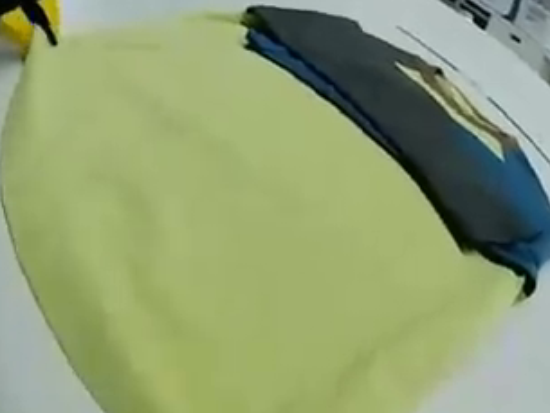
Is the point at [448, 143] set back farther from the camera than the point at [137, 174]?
yes
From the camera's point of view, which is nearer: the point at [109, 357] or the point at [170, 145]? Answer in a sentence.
Of the point at [109, 357] and the point at [170, 145], the lower depth value goes to the point at [109, 357].
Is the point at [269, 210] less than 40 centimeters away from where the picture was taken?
yes
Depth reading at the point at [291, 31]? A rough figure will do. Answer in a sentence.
The range from the camera to the point at [291, 31] is 34 centimeters.
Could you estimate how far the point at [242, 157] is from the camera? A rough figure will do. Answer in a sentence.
The point at [242, 157] appears at a camera distance of 20 centimeters.
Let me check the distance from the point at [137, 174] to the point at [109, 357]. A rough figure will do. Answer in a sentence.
Between the point at [137, 174] and the point at [109, 357], the distance is 9 centimeters.
